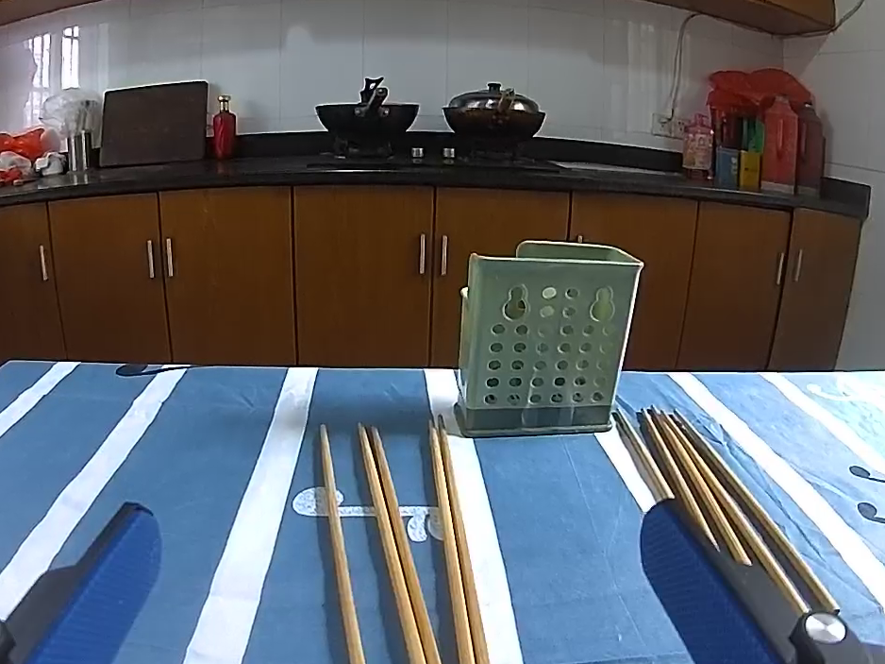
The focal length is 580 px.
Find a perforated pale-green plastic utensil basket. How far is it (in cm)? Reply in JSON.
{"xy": [544, 326], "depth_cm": 43.0}
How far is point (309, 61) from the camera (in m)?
1.901
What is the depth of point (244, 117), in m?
1.954
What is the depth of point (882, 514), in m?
0.323
